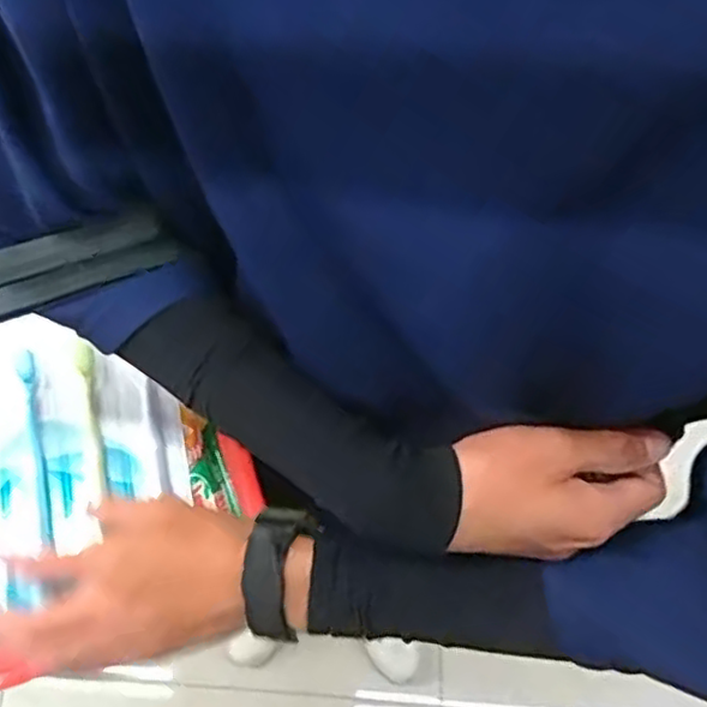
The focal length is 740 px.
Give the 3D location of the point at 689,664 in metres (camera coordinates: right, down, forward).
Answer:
(0.146, 0.140, 0.349)

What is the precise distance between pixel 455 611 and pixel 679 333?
0.180 meters

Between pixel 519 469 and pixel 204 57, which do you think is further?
pixel 519 469

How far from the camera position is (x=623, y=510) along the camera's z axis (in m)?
0.358

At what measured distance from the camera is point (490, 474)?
0.330 meters

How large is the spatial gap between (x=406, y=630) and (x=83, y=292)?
9.55 inches

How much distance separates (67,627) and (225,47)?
28.3 cm

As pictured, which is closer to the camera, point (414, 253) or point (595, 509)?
point (414, 253)

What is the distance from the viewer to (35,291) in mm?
365

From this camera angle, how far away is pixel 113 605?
0.359m

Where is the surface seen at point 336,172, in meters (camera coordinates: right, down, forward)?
(-0.008, -0.062, 0.267)

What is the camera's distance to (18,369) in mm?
480

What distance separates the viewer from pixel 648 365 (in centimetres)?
30.0

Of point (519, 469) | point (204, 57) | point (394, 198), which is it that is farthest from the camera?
point (519, 469)

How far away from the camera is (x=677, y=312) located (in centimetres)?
26.8

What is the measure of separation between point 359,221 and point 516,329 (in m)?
0.076

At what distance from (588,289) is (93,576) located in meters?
0.271

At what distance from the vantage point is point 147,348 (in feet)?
1.195

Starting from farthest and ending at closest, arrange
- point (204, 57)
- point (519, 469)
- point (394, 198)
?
1. point (519, 469)
2. point (394, 198)
3. point (204, 57)

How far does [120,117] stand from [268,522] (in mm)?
212

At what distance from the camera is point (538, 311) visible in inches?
11.45

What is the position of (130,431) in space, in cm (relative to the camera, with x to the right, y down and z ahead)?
(-15.4, 5.4, 48.7)
